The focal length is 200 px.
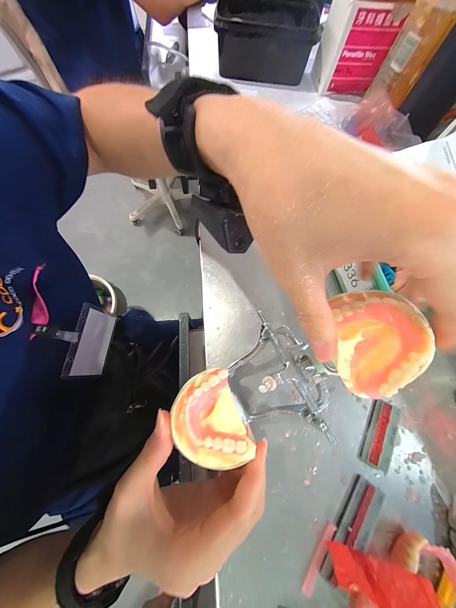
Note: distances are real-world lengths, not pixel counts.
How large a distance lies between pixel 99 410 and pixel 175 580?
268 millimetres

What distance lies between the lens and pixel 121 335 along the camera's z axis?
426 mm

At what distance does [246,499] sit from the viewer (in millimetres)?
126

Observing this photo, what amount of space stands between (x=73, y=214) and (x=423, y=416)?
1634mm

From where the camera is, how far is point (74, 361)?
27.1 cm

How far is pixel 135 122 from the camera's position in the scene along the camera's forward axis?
15.1 cm

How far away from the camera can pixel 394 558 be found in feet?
0.538

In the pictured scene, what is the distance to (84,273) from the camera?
271mm

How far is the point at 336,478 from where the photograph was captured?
0.186 meters

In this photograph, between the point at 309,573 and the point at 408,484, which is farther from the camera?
the point at 408,484

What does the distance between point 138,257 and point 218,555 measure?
128.5 centimetres

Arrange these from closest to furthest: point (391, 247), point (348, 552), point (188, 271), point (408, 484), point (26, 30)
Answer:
point (391, 247)
point (348, 552)
point (408, 484)
point (26, 30)
point (188, 271)

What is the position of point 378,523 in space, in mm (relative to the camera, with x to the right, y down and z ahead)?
(135, 197, 178)

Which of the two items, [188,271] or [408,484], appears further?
[188,271]

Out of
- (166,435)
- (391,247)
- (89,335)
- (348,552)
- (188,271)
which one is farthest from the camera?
(188,271)

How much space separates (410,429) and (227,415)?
0.194 metres

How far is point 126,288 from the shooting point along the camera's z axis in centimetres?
112.6

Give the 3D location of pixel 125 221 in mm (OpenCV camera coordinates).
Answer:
(-644, -519, 1249)

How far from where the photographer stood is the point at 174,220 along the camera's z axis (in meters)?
1.229

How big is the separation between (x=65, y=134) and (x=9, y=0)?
86.5 cm

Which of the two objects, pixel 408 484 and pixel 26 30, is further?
pixel 26 30

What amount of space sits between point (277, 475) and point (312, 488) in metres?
0.033

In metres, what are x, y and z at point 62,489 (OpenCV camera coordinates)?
(-0.264, 0.296, 0.316)
